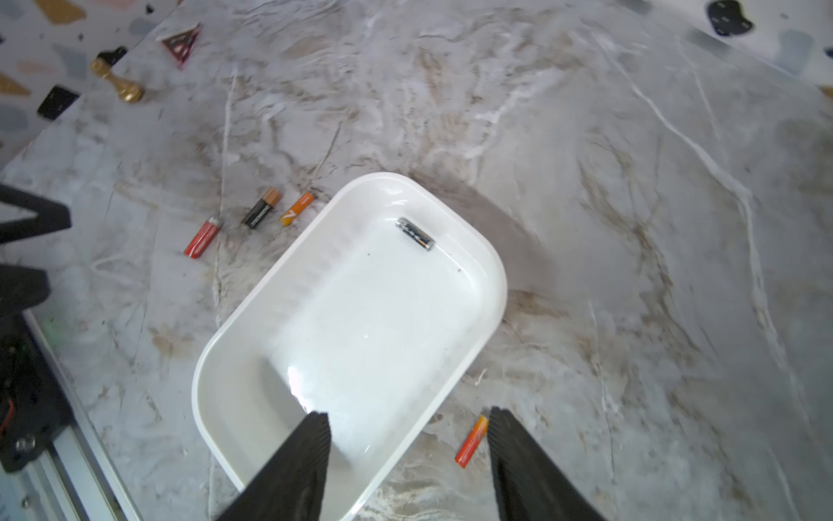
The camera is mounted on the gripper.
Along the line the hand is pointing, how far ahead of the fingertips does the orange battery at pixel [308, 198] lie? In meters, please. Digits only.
0.250

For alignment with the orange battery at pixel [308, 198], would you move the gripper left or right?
left

